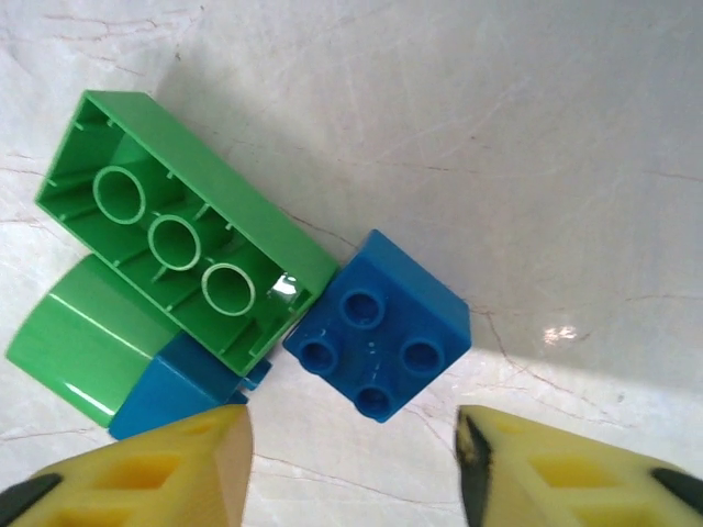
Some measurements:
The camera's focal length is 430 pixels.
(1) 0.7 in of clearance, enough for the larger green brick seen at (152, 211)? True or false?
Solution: false
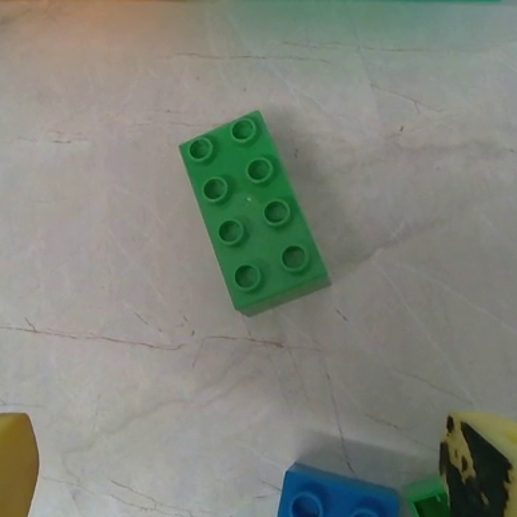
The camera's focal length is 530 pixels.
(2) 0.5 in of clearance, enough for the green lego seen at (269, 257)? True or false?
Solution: false
